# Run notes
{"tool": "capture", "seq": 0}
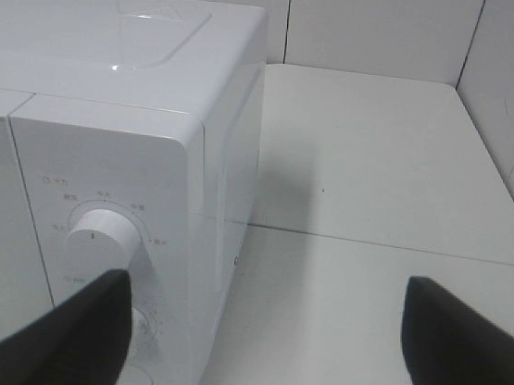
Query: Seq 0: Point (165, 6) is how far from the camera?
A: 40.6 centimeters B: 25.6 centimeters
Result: A: 40.6 centimeters
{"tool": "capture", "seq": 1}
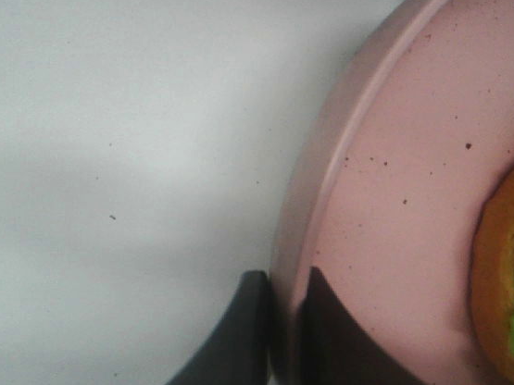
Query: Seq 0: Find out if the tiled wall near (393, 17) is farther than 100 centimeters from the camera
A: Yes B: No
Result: B: No
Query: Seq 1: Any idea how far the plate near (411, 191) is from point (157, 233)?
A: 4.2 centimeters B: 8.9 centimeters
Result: B: 8.9 centimeters
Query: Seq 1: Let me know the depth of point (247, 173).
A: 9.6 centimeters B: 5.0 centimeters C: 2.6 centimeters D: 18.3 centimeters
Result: D: 18.3 centimeters
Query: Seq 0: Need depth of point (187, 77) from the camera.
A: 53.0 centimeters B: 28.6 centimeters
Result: B: 28.6 centimeters
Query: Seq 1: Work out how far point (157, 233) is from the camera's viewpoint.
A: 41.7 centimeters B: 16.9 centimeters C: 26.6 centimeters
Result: B: 16.9 centimeters
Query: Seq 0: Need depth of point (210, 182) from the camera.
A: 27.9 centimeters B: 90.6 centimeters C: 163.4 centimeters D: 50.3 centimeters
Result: A: 27.9 centimeters
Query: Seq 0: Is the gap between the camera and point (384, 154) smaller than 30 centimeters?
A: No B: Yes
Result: A: No
